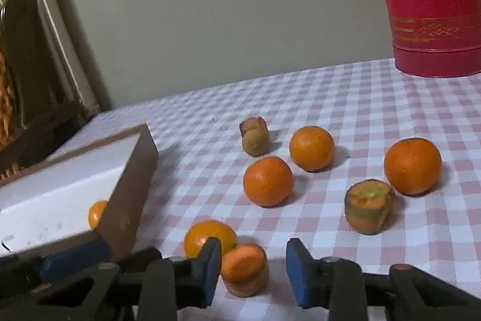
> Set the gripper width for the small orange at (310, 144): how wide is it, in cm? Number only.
3.7
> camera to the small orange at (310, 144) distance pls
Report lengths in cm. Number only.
25.9
